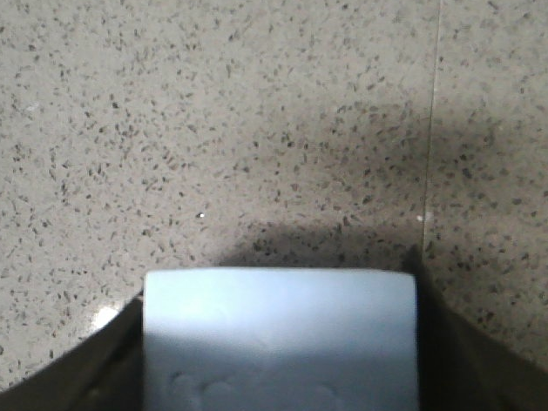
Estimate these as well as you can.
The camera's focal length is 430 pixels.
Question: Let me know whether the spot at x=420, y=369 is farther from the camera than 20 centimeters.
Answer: no

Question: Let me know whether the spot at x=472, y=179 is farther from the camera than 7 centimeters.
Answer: yes

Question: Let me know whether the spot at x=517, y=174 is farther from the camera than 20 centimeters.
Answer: no

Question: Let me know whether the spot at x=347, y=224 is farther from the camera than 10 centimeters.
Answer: yes

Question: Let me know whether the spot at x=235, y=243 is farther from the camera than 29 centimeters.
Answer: no

